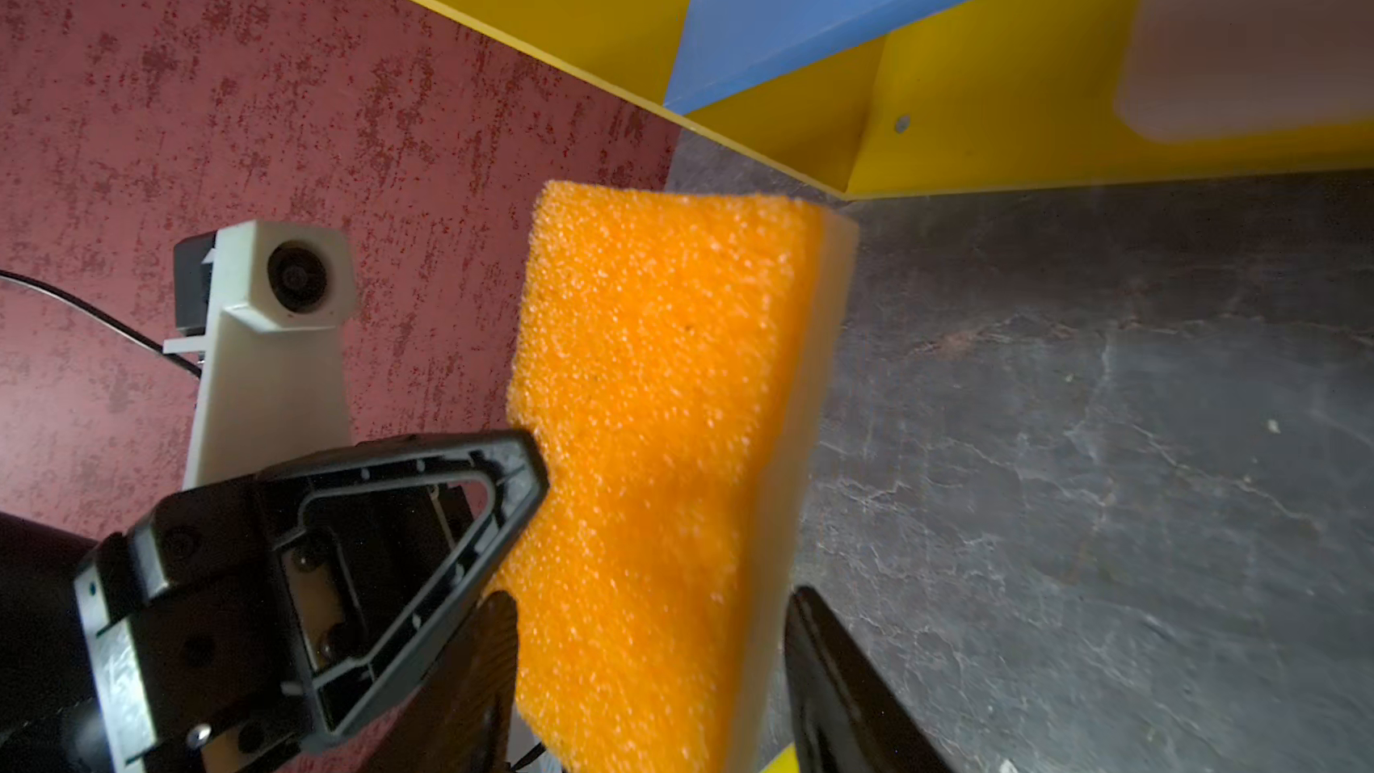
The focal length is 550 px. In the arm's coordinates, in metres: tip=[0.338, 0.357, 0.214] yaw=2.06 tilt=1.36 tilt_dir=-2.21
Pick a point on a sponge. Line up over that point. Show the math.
Sponge: at (681, 296)
Spot straight below the gripper: (666, 624)
Error right in the image ≈ 0.028 m
Error up in the image ≈ 0.045 m
Image right, in the arm's axes = (cos(yaw), sin(yaw)) = (cos(2.06), sin(2.06)) = (-0.470, 0.883)
Image up, in the arm's axes = (-sin(yaw), cos(yaw)) = (-0.883, -0.470)
Move = error right * image right + error up * image up = 0.028 * (-0.470, 0.883) + 0.045 * (-0.883, -0.470) = (-0.053, 0.004) m
Target = tip + move = (0.338, 0.357) + (-0.053, 0.004) = (0.285, 0.361) m
Length of the move = sqrt((-0.053)^2 + 0.004^2) = 0.053 m
Already lined up (within 0.02 m)? 0.053 >= 0.02, so no
